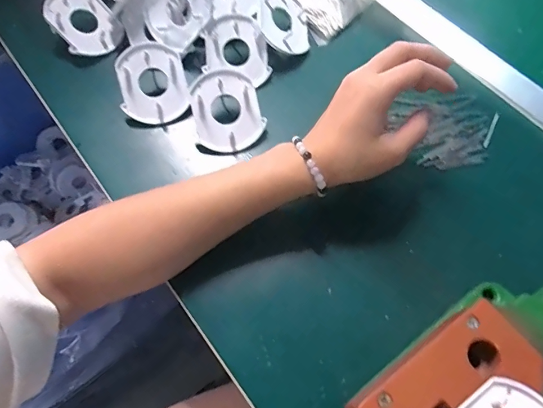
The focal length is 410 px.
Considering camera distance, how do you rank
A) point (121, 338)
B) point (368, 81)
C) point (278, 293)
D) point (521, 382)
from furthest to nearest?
point (121, 338), point (278, 293), point (368, 81), point (521, 382)

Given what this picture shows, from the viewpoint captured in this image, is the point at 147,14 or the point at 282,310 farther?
the point at 147,14

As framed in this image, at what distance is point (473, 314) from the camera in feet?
0.76

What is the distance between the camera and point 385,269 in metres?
0.32

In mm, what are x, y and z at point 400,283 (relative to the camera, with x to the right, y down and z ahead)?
(98, 60, 311)

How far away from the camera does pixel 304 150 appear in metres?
0.28

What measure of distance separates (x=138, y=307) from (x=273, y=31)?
1.176 ft

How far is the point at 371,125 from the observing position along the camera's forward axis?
0.893 ft

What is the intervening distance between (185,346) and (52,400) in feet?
0.56

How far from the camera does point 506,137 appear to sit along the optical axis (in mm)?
368

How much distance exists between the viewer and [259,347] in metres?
0.28

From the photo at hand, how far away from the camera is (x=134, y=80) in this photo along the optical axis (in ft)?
1.19

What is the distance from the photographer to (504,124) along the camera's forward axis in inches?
14.74

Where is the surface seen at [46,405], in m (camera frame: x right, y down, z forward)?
(-0.270, 0.241, 0.487)

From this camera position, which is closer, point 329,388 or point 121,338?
point 329,388

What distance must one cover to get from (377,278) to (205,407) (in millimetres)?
233

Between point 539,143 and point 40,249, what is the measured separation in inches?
16.18

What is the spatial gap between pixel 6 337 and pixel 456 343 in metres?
0.24

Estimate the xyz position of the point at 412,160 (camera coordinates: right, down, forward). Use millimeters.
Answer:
(124, -38, 359)

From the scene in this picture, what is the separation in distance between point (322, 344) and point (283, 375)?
0.114 feet

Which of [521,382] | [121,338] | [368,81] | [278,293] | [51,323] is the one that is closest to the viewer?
[521,382]

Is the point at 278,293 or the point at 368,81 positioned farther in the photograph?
the point at 278,293

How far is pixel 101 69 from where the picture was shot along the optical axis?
39.4 cm
